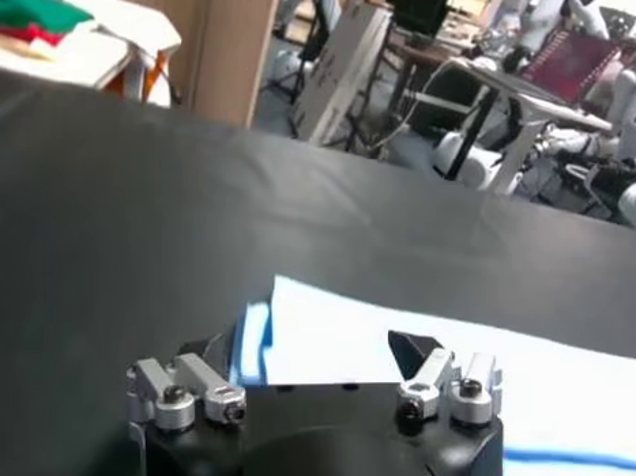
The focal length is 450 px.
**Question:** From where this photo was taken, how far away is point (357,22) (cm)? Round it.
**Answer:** 243 cm from the camera.

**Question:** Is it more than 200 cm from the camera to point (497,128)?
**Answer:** Yes

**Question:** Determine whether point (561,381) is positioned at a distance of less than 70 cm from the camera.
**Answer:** Yes

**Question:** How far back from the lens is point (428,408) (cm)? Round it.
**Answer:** Point (428,408) sits about 16 cm away.

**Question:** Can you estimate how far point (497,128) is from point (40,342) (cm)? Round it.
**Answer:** My estimate is 327 cm.

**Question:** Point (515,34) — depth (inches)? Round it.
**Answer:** Roughly 108 in from the viewpoint.

